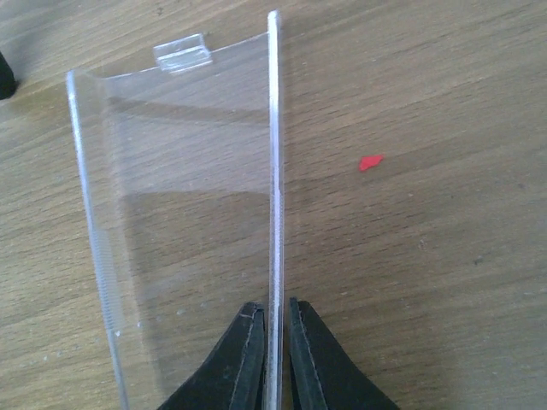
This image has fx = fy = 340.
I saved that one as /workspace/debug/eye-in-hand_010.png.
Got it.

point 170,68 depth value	133 millimeters
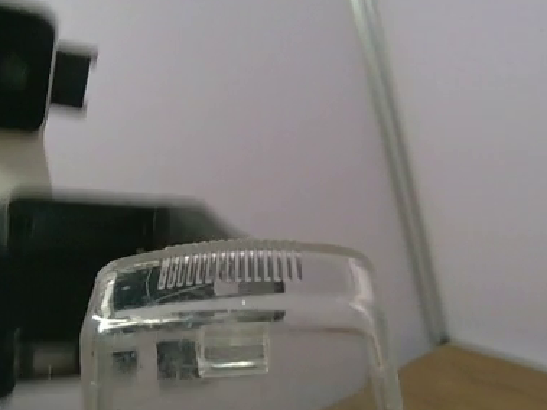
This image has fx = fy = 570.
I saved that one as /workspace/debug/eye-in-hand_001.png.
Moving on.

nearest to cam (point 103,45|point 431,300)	point 103,45
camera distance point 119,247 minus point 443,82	-618 millimeters
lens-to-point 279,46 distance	851 millimeters
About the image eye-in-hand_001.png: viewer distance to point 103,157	736 millimeters
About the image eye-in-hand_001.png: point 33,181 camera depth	192 millimeters
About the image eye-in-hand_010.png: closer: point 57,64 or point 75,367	point 75,367
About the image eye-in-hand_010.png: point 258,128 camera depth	117 millimeters
